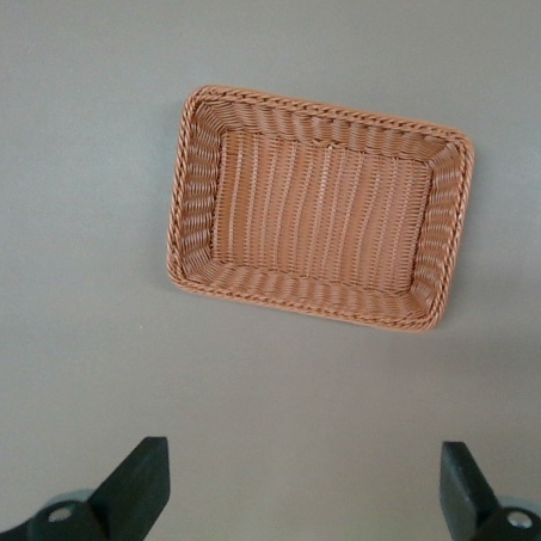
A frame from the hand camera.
Looking through the camera, the brown wicker basket at (x=313, y=208) is about 604 mm away.
Measured along its longest side, the brown wicker basket at (x=313, y=208) is about 342 mm.
The width across the brown wicker basket at (x=313, y=208) works out to 243 mm.
